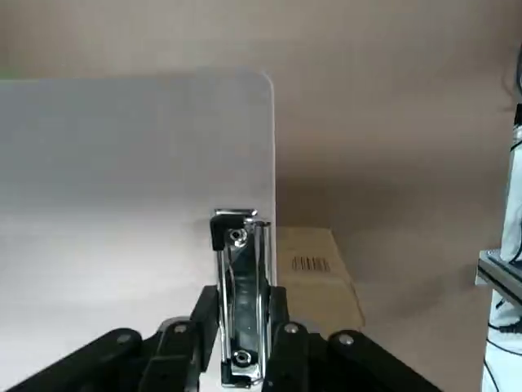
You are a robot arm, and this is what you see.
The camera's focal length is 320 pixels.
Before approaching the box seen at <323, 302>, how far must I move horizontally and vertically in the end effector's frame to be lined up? 8.3 cm right / 11.2 cm down
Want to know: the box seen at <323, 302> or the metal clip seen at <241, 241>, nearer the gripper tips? the metal clip
